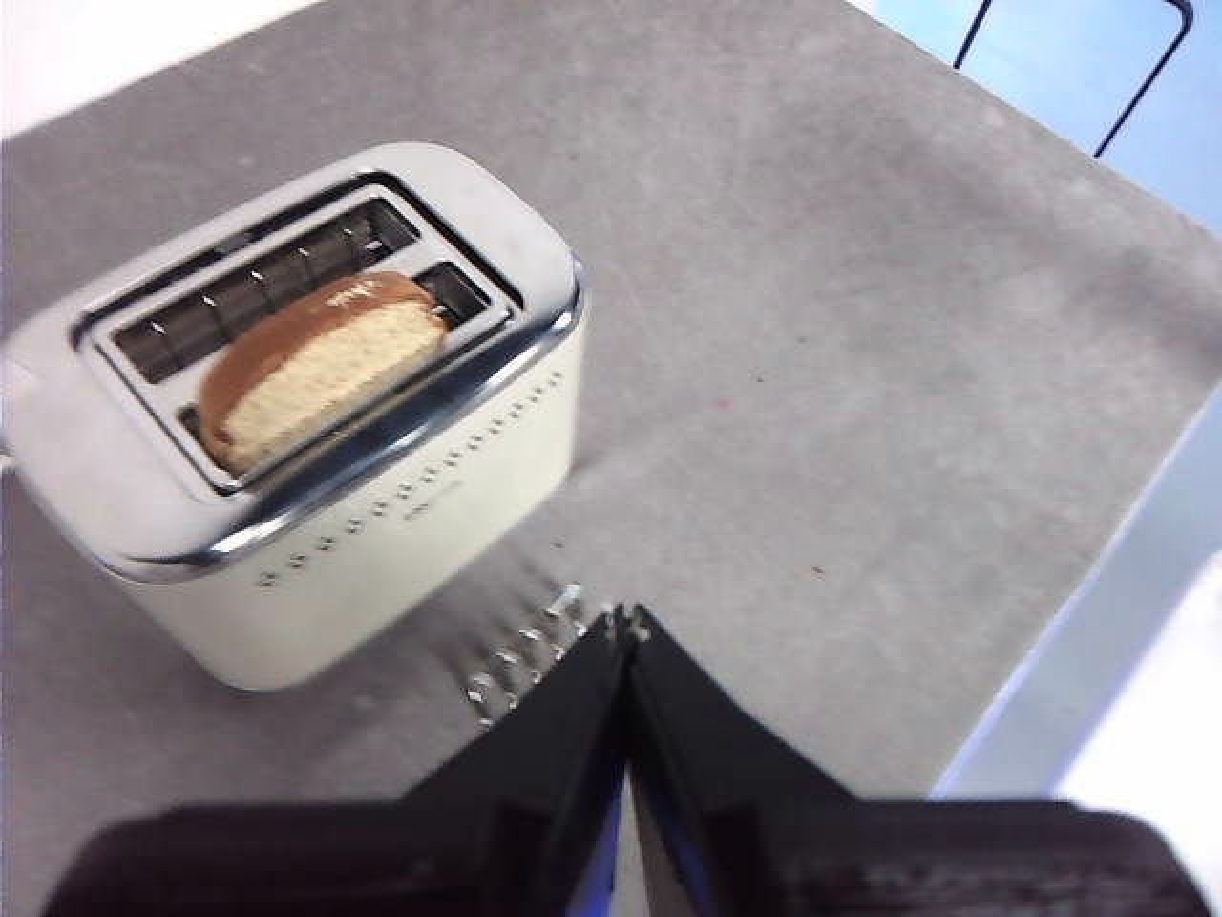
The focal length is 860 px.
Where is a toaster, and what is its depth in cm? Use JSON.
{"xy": [273, 564], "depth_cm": 36.3}
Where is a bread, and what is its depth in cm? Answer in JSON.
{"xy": [316, 358], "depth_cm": 34.9}
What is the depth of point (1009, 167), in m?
0.776
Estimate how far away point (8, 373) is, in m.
0.366
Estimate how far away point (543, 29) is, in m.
0.805
